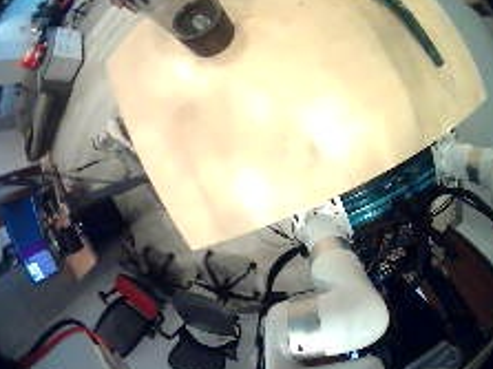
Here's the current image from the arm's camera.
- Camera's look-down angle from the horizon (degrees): 70 degrees
